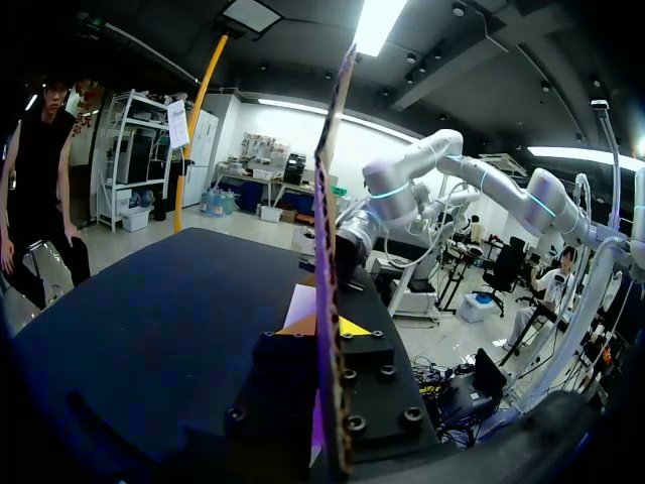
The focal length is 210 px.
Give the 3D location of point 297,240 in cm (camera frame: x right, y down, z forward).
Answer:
(-31.9, 4.9, 254.2)

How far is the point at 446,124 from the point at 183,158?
5396 millimetres

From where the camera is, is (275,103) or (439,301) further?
(275,103)

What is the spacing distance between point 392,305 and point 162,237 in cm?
269.2

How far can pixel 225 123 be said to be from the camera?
3.90m

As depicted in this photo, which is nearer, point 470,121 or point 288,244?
point 288,244

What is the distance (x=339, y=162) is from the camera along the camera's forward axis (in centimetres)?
465.6

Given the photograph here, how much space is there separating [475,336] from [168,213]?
4.73 metres

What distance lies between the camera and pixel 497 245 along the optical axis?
14.847 ft

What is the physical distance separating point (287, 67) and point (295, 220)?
3.46 m

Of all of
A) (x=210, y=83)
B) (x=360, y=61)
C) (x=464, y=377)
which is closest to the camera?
(x=464, y=377)

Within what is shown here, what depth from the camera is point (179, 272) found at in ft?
1.34

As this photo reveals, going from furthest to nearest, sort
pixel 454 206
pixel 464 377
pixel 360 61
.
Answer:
pixel 360 61, pixel 454 206, pixel 464 377

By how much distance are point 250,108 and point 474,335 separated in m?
6.04

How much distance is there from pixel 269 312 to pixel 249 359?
0.426 ft

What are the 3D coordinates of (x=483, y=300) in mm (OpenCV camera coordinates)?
(1917, 781, 1958)

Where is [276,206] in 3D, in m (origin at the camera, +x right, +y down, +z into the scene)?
(-1.012, -0.640, 4.411)

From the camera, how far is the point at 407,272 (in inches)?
58.69

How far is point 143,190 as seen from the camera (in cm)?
230.0

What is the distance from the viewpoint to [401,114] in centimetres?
402.2

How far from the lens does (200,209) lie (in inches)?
144.27

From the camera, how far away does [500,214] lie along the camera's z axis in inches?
180.89

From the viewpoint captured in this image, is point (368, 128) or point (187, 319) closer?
point (187, 319)
